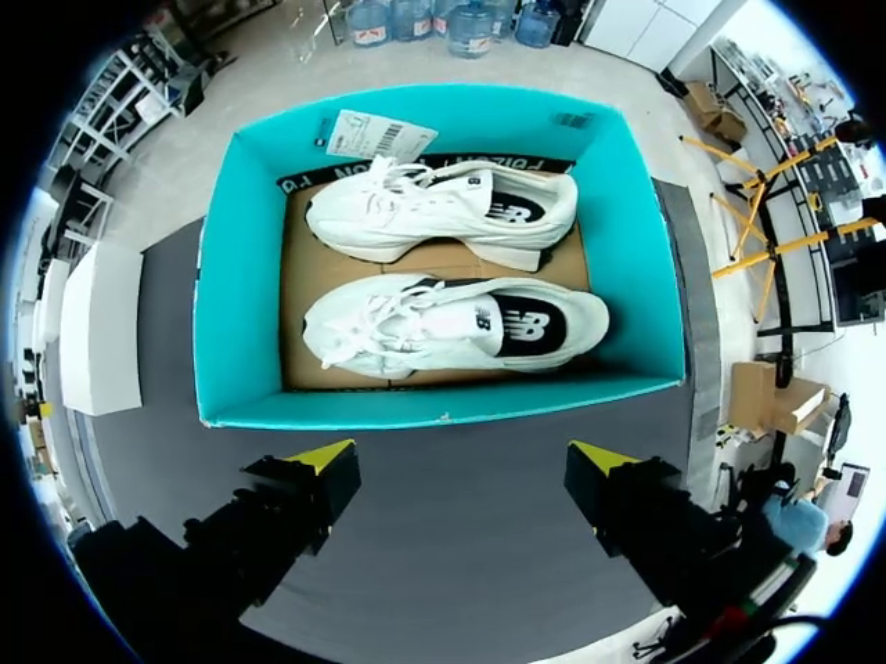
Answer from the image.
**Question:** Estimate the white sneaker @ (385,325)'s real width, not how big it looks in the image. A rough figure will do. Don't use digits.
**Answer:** Seventy-three millimetres.

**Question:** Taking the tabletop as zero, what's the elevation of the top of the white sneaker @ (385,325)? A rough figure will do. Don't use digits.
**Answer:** One hundred seven millimetres.

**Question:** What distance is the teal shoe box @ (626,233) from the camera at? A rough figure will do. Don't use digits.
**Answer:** Two hundred forty-nine millimetres.

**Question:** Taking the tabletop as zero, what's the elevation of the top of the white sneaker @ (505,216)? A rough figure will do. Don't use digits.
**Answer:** One hundred sixteen millimetres.

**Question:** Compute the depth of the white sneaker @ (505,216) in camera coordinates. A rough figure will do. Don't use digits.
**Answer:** Two hundred ninety-four millimetres.

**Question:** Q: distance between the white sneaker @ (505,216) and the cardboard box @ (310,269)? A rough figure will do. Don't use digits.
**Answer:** Two hundred forty millimetres.

